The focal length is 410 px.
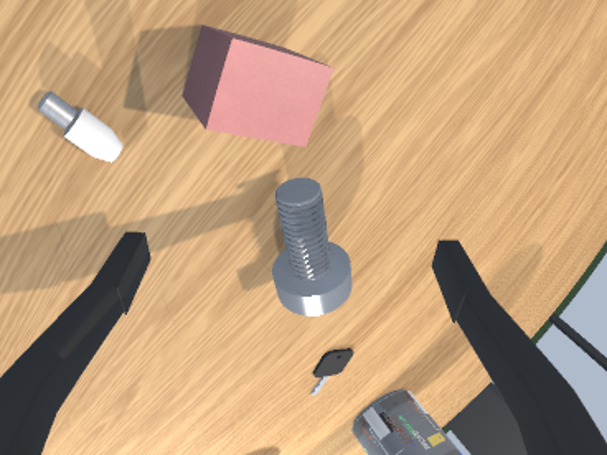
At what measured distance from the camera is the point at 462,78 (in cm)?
20.1

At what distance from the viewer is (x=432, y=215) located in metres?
0.252

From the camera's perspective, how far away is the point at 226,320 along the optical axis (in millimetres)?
218

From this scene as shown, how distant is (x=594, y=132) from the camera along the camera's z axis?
0.320 metres

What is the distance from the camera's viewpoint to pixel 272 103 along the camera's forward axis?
0.391ft

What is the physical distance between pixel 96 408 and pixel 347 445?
0.307 metres

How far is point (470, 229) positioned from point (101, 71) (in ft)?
0.852

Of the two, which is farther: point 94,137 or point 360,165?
point 360,165

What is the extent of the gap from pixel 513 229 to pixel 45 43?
0.351 meters

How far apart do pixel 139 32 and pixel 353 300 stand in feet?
0.662

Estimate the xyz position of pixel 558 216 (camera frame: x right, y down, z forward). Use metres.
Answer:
(0.262, -0.004, 0.363)

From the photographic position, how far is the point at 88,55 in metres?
0.118

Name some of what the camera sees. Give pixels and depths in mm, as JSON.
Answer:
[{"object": "key", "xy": [330, 365], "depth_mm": 289}, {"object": "plug", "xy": [81, 127], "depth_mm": 120}, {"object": "can", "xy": [408, 449], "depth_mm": 329}, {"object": "block", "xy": [254, 88], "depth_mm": 114}, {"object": "bolt", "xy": [309, 253], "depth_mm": 179}]

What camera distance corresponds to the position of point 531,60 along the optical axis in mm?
221

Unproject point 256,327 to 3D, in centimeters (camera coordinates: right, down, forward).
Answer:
(-2.7, 5.9, 23.2)

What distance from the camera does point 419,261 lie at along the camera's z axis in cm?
27.3
